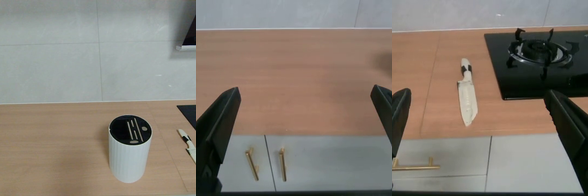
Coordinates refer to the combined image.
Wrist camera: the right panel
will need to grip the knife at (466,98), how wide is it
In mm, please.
41mm
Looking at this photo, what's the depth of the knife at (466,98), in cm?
44cm
